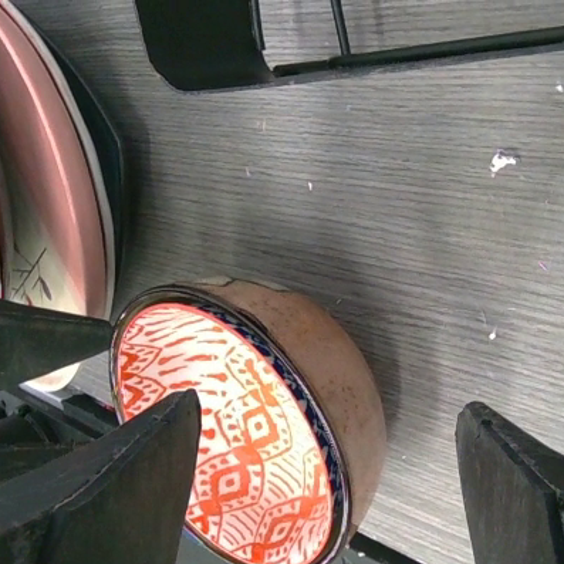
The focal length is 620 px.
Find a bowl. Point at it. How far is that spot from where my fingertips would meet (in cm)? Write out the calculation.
Where the fingertips would meet: pixel (324, 413), depth: about 14.9 cm
Bowl: pixel (269, 526), depth: about 26.8 cm
Forward = object depth - fingertip depth = 26.8 - 14.9 = 11.9 cm
Right of the fingertips: about -2.7 cm
Down from the fingertips: about 6.3 cm
Straight-line distance = sqrt(forward^2 + right^2 + down^2) = sqrt(11.9^2 + (-2.7)^2 + 6.3^2) = 13.7 cm
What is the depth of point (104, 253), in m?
0.28
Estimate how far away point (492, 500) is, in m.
0.12
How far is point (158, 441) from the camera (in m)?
0.12
